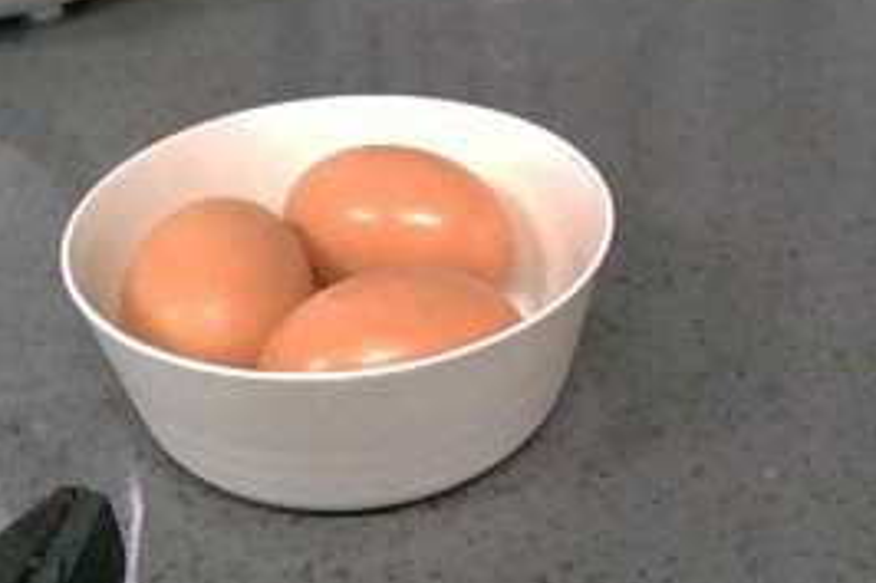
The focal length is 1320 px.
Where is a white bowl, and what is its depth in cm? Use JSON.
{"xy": [383, 436], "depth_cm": 24.8}
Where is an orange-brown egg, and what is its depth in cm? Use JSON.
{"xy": [377, 205], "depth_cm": 30.2}
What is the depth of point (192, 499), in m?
0.274
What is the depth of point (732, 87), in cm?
45.2
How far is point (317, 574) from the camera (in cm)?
25.6
